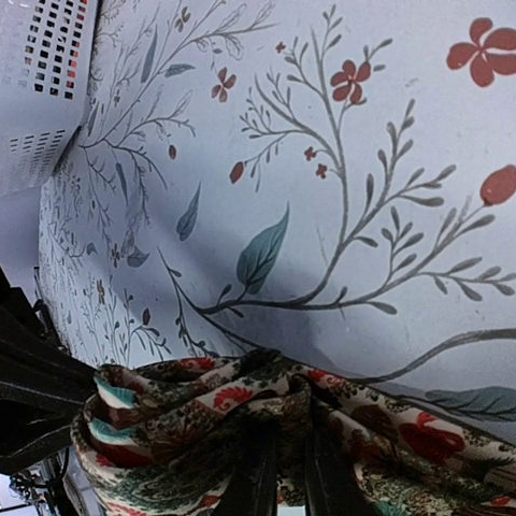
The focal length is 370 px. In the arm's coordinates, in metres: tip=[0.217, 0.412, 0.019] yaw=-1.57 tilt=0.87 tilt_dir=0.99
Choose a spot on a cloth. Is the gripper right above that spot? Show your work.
Cloth: at (157, 440)
Going straight down, the gripper lands at: (291, 443)
Gap right in the image ≈ -0.006 m
Gap up in the image ≈ 0.011 m
Image right, in the arm's axes = (cos(yaw), sin(yaw)) = (cos(-1.57), sin(-1.57)) = (0.001, -1.000)
Image up, in the arm's axes = (-sin(yaw), cos(yaw)) = (1.000, 0.001)
Move = gap right × image right + gap up × image up = -0.006 × (0.001, -1.000) + 0.011 × (1.000, 0.001) = (0.011, 0.006) m
Goal = tip + move = (0.217, 0.412) + (0.011, 0.006) = (0.228, 0.418) m
Length of the move = √(0.011² + 0.006²) = 0.013 m
Lined up (within 0.02 m)? 0.013 < 0.02, so yes
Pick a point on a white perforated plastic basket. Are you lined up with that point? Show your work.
White perforated plastic basket: at (23, 102)
Going straight down, the gripper lands at: (291, 443)
Gap right in the image ≈ -0.216 m
Gap up in the image ≈ 0.169 m
Image right, in the arm's axes = (cos(yaw), sin(yaw)) = (cos(-1.57), sin(-1.57)) = (0.001, -1.000)
Image up, in the arm's axes = (-sin(yaw), cos(yaw)) = (1.000, 0.001)
Move = gap right × image right + gap up × image up = -0.216 × (0.001, -1.000) + 0.169 × (1.000, 0.001) = (0.169, 0.216) m
Goal = tip + move = (0.217, 0.412) + (0.169, 0.216) = (0.386, 0.628) m
Length of the move = √(0.169² + 0.216²) = 0.274 m
Lined up (within 0.02 m)? 0.274 ≥ 0.02, so no
